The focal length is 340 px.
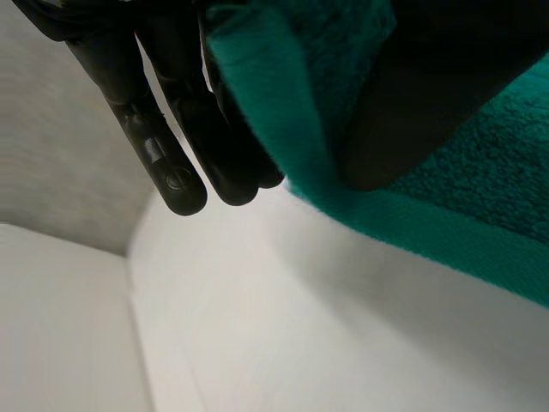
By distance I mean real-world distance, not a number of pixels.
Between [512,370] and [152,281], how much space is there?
1.536 ft

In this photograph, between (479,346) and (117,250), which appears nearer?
(479,346)

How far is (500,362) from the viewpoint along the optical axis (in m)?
0.147

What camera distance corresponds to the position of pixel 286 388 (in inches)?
9.11

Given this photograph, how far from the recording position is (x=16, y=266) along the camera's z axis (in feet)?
1.615

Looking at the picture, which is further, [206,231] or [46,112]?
[46,112]

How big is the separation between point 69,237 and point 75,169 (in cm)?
13.5

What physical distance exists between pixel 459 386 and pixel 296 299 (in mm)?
122

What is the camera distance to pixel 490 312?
0.157 metres

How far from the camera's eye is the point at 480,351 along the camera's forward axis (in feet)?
0.505

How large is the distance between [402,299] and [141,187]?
0.606 meters

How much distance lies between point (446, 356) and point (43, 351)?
1.383 feet

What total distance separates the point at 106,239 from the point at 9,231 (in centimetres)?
16.1

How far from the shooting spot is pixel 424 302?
18.2 cm

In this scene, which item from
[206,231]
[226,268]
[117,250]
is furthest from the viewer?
[117,250]

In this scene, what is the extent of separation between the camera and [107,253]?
666 millimetres

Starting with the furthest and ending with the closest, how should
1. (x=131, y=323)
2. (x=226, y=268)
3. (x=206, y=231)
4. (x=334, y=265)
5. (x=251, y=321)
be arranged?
1. (x=131, y=323)
2. (x=206, y=231)
3. (x=226, y=268)
4. (x=251, y=321)
5. (x=334, y=265)

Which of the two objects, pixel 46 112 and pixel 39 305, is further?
pixel 46 112

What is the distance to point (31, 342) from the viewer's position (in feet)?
1.260

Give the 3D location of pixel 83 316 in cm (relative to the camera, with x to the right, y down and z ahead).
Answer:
(-26.8, 15.0, 46.8)

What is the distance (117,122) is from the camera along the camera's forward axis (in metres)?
0.623

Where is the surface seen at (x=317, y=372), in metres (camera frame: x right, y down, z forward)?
(0.027, 0.106, 0.216)

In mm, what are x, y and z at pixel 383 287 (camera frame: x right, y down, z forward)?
(65, 48, 202)
